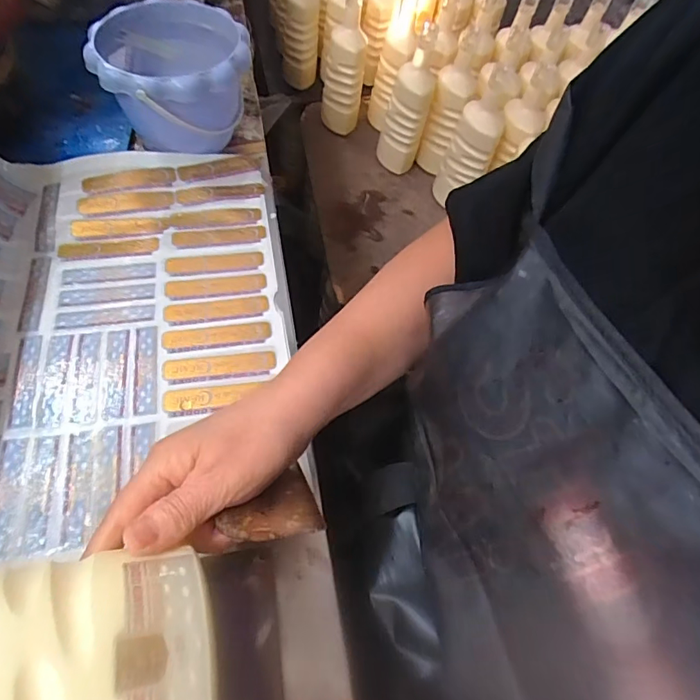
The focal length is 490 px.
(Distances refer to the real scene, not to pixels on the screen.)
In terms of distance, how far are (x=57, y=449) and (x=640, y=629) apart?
14.75 inches

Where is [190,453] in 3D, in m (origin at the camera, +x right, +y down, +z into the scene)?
(-0.088, 0.057, 0.267)

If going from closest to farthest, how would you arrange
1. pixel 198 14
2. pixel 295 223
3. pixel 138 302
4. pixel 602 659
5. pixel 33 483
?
pixel 602 659 < pixel 33 483 < pixel 138 302 < pixel 198 14 < pixel 295 223

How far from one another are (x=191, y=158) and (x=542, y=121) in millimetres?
616

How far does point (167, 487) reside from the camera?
0.26m

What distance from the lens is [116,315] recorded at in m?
0.43

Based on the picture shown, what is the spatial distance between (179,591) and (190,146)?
44.4 cm

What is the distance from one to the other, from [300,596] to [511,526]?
0.650 ft

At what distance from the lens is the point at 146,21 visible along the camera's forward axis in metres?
0.49

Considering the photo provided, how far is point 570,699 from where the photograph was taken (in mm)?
201

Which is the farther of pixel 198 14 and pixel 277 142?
pixel 277 142

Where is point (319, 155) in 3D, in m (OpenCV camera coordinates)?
(-0.062, -0.392, 0.965)

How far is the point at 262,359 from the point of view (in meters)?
0.42

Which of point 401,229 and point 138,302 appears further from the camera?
point 401,229

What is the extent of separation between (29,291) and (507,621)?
45.3cm

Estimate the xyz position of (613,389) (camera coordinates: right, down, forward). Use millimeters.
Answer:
(104, 15, 199)

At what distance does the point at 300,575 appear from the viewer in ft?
1.21

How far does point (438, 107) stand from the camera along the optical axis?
2.917 ft

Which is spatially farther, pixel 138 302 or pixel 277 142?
pixel 277 142

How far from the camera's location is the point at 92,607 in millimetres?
210

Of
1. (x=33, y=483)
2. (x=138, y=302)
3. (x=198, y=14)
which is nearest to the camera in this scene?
(x=33, y=483)

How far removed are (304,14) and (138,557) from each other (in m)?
1.11

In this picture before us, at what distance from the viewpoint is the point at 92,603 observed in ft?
0.69
